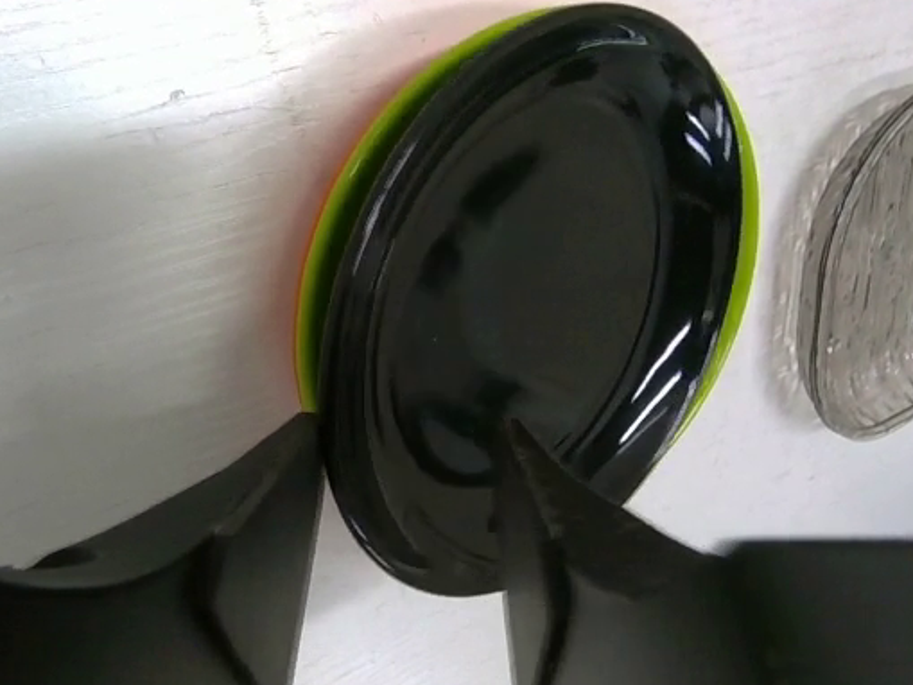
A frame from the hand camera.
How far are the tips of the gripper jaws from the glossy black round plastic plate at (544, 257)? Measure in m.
Roughly 0.068 m.
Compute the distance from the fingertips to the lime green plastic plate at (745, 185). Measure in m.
Something like 0.129 m.
